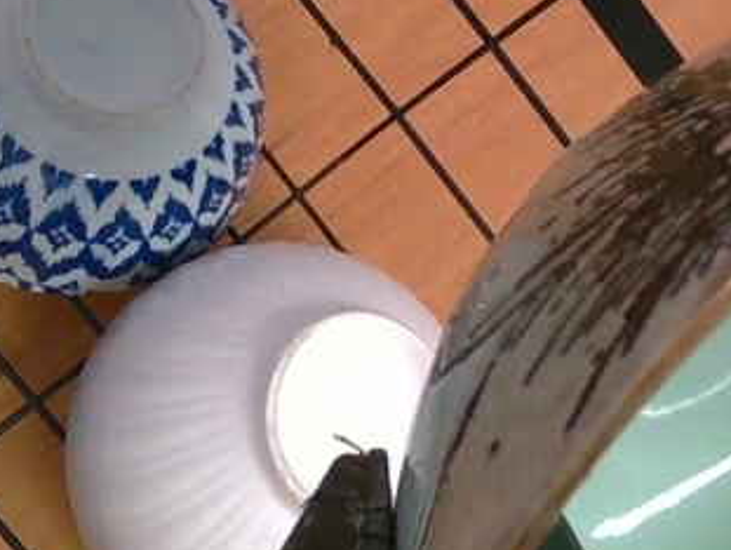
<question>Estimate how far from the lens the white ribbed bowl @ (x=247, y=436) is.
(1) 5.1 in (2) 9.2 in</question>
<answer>2</answer>
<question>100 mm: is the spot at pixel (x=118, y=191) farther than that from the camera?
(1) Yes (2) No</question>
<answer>1</answer>
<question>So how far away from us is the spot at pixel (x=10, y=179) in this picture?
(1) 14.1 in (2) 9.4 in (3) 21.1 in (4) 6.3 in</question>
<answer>2</answer>
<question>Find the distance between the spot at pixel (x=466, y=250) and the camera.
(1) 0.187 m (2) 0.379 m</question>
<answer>2</answer>
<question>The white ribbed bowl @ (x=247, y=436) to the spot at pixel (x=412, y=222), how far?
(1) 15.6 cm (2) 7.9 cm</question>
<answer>1</answer>
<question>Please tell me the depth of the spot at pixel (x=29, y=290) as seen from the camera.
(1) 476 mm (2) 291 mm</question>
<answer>2</answer>
